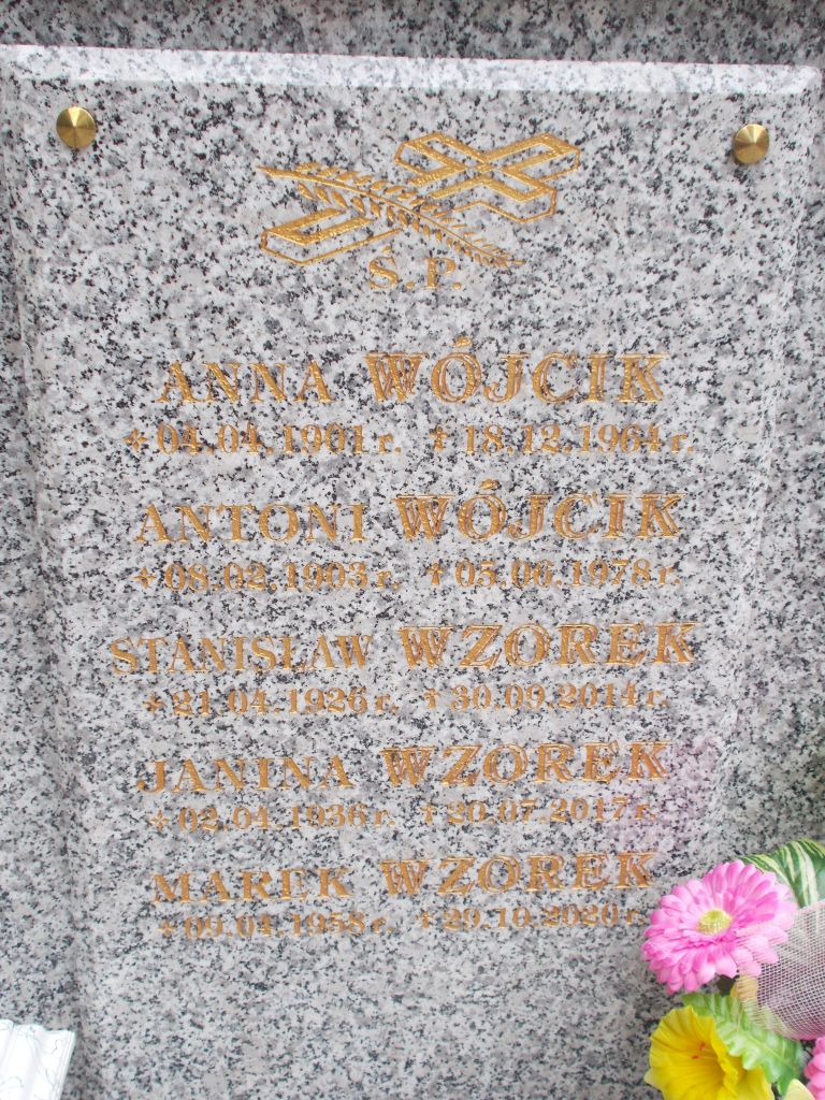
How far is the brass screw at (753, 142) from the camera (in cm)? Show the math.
Edge pixels: (750, 123), (750, 165)
Actual size: about 2.4 cm
Apparent size = 165 - 123 = 42 px
Focal length: about 1240 px
Distance from the camera = focal length * actual size / apparent size = 1240 * 2.4 / 42 = 70.9 cm
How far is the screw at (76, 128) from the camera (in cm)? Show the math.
Edge pixels: (76, 106), (76, 150)
Actual size: about 2.4 cm
Apparent size = 150 - 106 = 44 px
Distance from the camera = focal length * actual size / apparent size = 1240 * 2.4 / 44 = 67.6 cm
